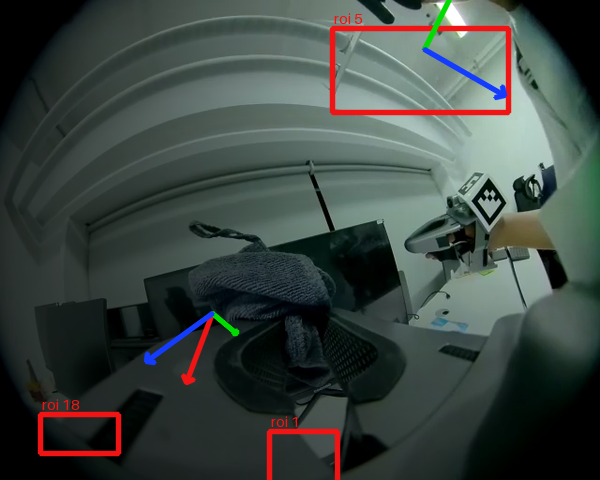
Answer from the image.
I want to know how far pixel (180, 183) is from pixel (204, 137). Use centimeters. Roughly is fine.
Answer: 29
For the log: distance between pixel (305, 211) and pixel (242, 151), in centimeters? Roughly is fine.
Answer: 47
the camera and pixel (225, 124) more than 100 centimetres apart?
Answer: no
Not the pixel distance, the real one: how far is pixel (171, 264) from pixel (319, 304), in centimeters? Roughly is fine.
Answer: 83
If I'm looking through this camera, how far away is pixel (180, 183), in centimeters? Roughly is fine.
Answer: 64
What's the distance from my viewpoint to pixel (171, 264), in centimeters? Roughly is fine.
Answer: 57
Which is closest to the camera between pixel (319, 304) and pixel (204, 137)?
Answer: pixel (319, 304)
